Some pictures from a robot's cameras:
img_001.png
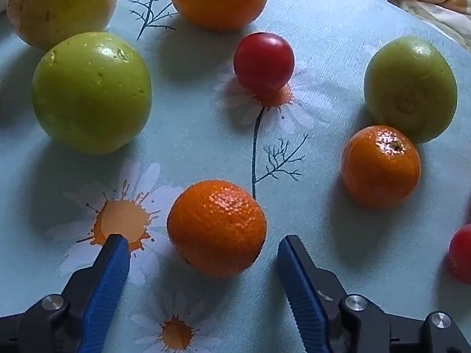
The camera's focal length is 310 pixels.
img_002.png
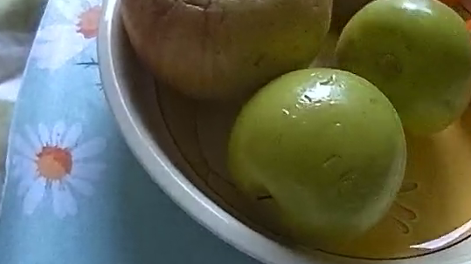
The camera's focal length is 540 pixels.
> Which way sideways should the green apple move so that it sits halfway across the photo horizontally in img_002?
left
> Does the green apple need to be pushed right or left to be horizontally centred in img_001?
right
